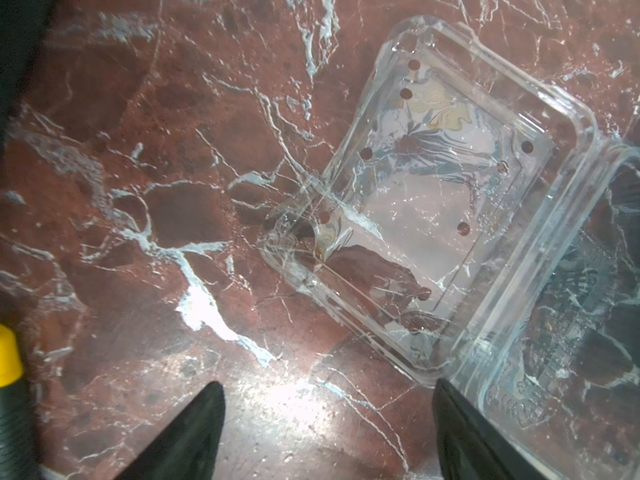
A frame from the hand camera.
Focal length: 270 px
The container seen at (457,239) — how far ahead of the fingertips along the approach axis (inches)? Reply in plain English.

Measured along the approach axis, the fingertips are short of the container seen at (457,239) by 4.3 inches.

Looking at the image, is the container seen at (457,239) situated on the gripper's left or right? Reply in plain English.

In this image, the container seen at (457,239) sits on the gripper's right.

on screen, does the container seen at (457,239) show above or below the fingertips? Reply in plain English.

The container seen at (457,239) appears above the fingertips in the image.

